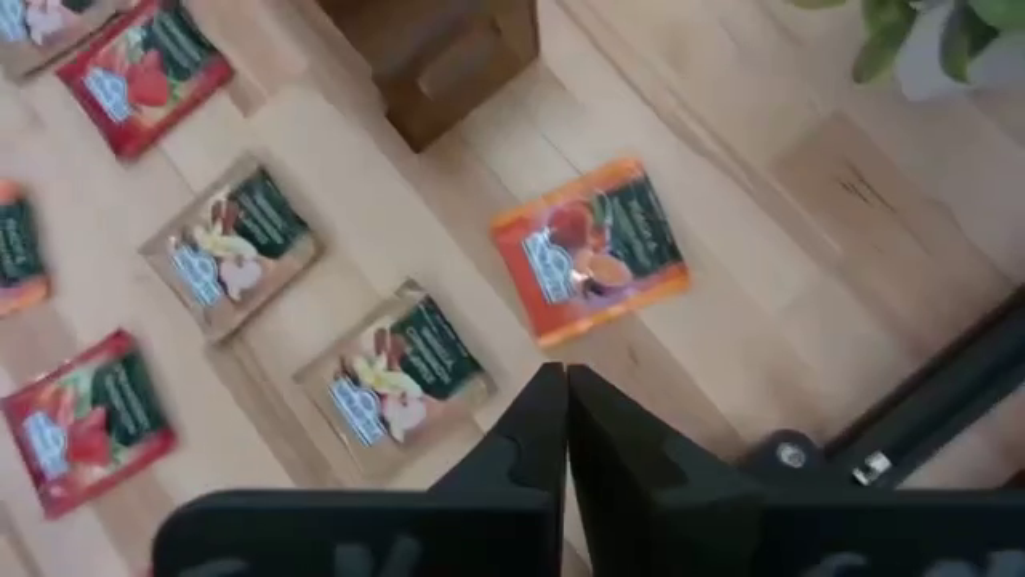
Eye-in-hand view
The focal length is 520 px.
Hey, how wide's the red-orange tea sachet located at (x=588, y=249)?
Around 7.4cm, I'd say.

